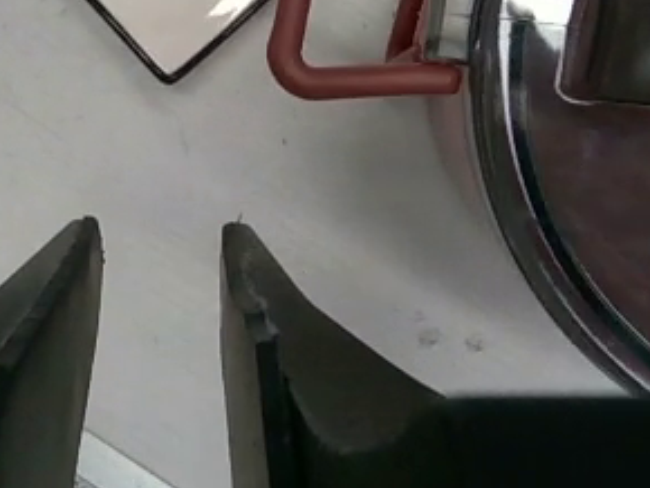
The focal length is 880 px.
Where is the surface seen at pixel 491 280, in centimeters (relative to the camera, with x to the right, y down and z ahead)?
(5.7, 1.2, 31.9)

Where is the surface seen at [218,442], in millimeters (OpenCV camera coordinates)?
(-41, 74, 336)

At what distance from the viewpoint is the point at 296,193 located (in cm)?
31.8

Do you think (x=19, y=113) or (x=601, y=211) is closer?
(x=601, y=211)

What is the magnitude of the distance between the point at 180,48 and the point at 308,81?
0.158 meters

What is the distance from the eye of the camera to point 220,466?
1.106ft

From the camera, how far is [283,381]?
0.269 feet

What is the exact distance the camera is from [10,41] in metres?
0.315

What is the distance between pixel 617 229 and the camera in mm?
164

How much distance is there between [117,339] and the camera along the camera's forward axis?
33.2 cm

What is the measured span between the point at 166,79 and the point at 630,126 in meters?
0.181

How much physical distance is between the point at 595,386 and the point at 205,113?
165 millimetres

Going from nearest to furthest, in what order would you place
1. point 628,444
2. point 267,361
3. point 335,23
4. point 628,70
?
point 628,444
point 267,361
point 628,70
point 335,23

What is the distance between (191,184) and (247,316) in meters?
0.225

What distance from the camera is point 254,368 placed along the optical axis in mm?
88

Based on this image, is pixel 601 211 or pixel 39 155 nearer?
pixel 601 211

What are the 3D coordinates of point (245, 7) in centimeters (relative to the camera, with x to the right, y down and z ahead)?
(-2.8, -8.3, 30.2)

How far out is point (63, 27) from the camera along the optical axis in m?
0.313

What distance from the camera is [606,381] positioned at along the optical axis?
1.059ft

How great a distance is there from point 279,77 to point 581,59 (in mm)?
53

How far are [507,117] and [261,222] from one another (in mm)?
171

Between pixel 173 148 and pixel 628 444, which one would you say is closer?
pixel 628 444

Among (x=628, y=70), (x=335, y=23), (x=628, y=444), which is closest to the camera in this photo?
(x=628, y=444)
